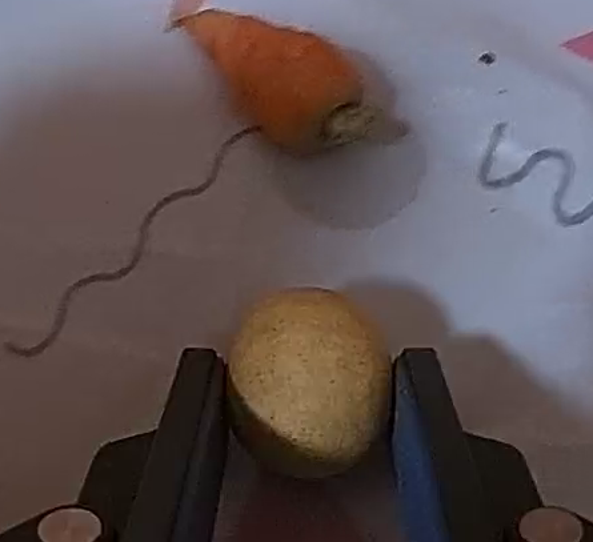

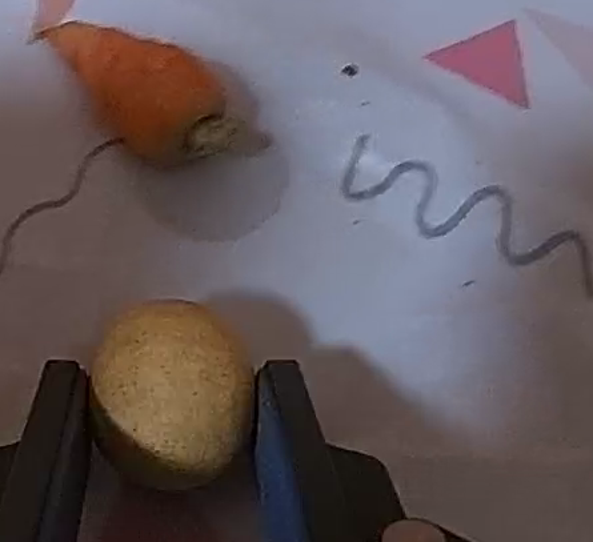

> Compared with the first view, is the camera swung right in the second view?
Yes.
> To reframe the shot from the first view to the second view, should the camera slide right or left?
Right.
